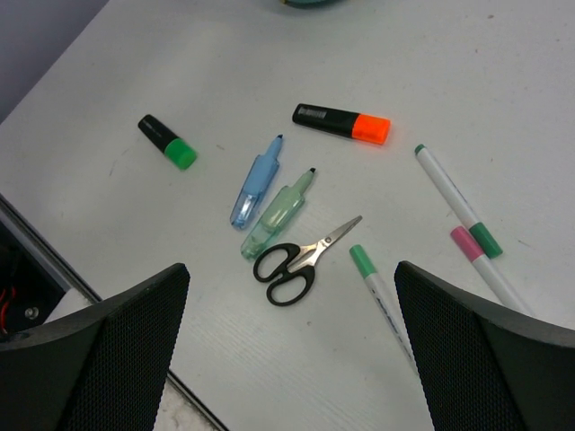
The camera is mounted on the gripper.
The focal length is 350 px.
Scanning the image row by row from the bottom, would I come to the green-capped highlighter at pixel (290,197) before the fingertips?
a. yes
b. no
b
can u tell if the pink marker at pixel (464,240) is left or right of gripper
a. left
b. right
b
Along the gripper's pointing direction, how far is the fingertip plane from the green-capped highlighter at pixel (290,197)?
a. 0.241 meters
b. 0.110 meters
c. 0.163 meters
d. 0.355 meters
c
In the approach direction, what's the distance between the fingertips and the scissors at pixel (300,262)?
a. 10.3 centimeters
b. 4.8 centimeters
a
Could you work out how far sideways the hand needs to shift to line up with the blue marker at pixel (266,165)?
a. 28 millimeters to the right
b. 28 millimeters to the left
b
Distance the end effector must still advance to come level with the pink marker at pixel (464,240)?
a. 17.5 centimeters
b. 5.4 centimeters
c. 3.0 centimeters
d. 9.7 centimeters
d
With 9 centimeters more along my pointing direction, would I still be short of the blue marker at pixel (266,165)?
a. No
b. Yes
b
